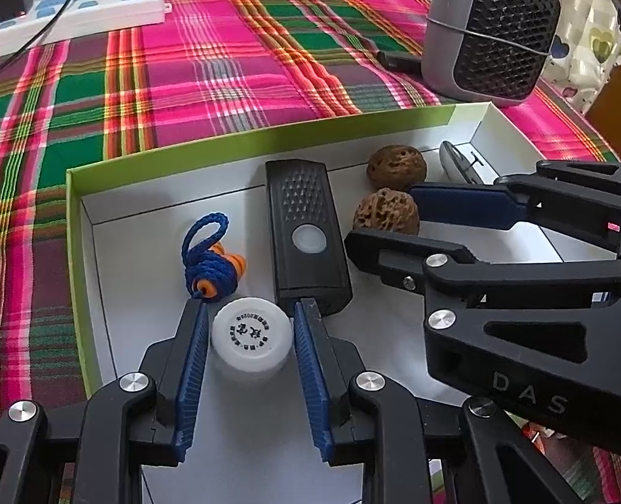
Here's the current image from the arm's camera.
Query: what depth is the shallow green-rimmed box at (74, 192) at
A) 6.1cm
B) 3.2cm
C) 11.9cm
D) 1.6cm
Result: C
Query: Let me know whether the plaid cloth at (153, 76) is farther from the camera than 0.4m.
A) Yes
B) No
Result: B
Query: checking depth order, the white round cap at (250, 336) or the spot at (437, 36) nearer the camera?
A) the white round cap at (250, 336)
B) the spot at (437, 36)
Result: A
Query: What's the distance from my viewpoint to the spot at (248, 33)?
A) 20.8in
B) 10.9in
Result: B
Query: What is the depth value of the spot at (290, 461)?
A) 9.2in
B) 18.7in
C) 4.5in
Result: C
